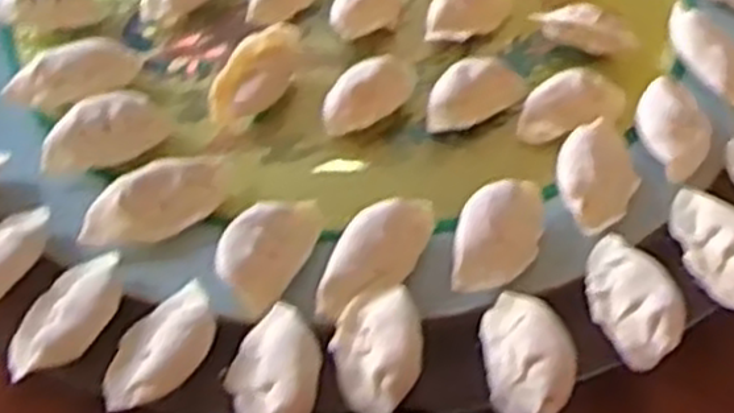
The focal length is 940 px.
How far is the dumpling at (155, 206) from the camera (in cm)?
50.3
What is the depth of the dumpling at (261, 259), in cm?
48.4
